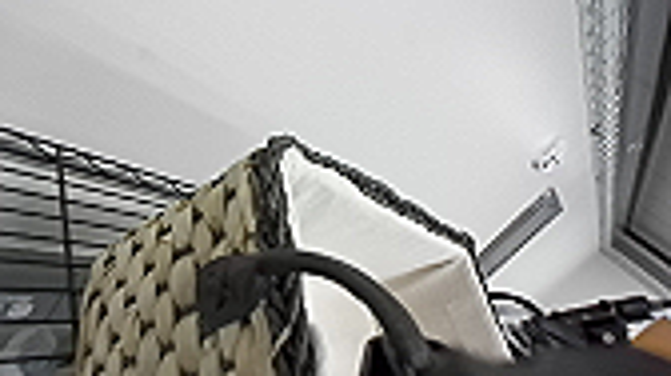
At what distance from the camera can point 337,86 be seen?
2.123 ft

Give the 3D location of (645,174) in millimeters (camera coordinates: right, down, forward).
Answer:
(1988, -152, 2249)

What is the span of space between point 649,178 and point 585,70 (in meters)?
1.861

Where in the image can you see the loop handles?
(305, 266)

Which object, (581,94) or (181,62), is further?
(581,94)

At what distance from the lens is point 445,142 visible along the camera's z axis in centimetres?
93.0

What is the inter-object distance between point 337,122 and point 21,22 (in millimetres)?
473

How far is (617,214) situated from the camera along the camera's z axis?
8.307 feet

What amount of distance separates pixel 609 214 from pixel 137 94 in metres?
2.794

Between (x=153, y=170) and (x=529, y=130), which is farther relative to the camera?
(x=529, y=130)

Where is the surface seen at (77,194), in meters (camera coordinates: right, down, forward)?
(-0.386, -0.006, 0.544)

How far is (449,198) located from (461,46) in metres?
0.534

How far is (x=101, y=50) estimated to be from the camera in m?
0.436

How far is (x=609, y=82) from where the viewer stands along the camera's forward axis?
1075 mm

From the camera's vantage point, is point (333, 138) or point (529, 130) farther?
point (529, 130)

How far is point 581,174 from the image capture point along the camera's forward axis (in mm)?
1639

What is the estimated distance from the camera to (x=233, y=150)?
63.2 cm

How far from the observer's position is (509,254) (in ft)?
6.234
